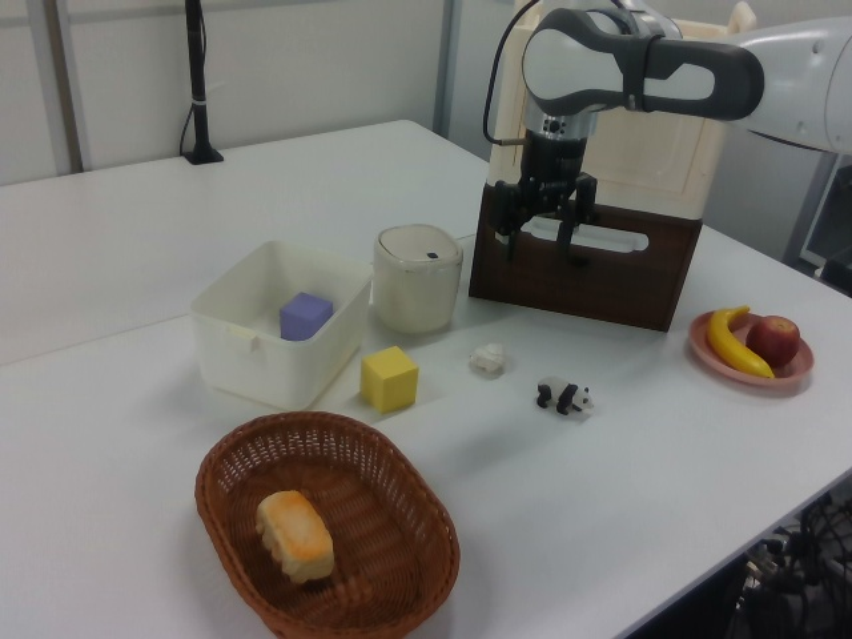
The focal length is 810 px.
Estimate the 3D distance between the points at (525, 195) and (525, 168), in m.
0.032
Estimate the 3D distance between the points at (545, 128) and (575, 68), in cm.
16.9
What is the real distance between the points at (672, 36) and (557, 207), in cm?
25.8
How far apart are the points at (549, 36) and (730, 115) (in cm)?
19.8
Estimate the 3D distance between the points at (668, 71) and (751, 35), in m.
0.071
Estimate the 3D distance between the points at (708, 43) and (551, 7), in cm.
24.6
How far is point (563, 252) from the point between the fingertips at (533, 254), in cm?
4.4
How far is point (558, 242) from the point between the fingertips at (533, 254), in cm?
4.4
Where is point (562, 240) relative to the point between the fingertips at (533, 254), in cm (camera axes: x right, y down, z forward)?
4.0, -2.0, 1.1
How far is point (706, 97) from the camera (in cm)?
69.1
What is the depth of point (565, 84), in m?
0.785
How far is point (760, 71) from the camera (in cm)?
66.3
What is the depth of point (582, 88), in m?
0.777
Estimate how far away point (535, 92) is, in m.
0.818
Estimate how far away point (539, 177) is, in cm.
97.5
